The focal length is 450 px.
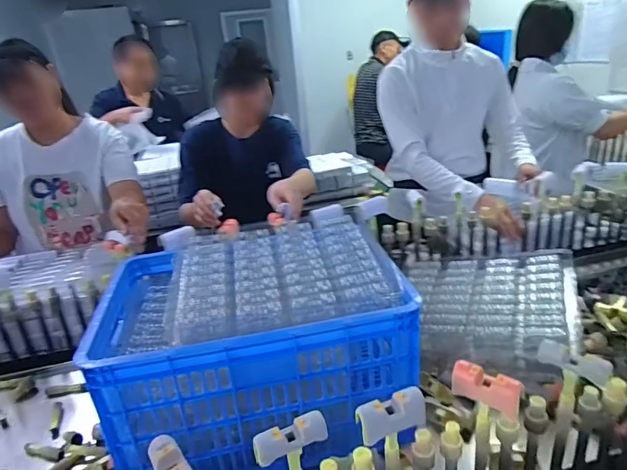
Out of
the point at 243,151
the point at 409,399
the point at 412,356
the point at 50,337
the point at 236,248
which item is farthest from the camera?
the point at 243,151

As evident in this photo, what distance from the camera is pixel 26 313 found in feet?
3.24

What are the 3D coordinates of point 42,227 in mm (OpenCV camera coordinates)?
(-781, -21, 1294)

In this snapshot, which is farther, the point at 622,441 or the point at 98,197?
the point at 98,197

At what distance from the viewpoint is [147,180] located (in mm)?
1891

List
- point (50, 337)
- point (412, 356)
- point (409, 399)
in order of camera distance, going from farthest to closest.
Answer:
point (50, 337)
point (412, 356)
point (409, 399)

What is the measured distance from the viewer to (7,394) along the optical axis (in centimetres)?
96.3

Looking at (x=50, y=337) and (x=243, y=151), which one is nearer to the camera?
(x=50, y=337)

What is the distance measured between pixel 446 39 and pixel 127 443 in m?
1.37

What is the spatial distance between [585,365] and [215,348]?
46.1 centimetres

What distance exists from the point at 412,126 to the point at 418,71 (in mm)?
172

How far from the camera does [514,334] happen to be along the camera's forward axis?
2.697 ft

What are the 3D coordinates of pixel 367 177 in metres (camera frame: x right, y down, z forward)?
(0.266, -0.282, 2.211)

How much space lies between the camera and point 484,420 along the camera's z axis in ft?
1.76

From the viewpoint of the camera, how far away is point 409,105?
1.45 metres

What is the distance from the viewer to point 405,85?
1436 millimetres

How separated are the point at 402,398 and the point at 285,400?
0.798 ft

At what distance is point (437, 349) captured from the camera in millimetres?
875

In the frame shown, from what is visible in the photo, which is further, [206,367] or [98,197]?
[98,197]

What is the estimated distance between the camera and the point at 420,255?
1202 millimetres

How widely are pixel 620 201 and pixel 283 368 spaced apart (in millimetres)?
1132

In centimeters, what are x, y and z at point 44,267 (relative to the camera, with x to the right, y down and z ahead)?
(-68.6, 8.2, 114.2)

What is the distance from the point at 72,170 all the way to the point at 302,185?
660 millimetres
